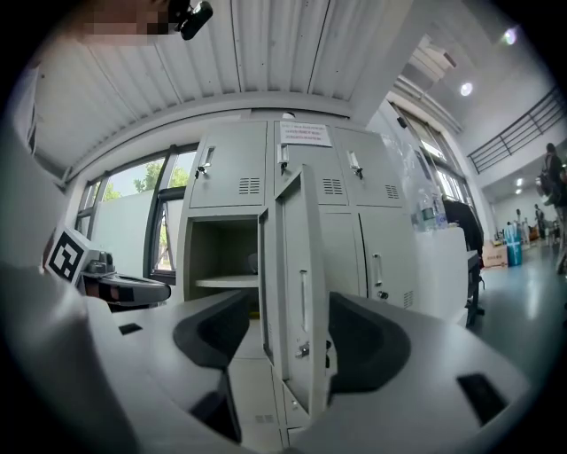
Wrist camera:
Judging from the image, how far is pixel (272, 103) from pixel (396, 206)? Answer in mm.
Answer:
1459 mm
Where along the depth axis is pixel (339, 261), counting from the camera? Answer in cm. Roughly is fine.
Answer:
39 cm
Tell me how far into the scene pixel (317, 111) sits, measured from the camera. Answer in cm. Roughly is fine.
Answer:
119 cm
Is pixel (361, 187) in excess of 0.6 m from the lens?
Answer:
No
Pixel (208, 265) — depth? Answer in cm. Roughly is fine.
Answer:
52 cm
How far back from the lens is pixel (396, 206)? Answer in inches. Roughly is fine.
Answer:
18 in
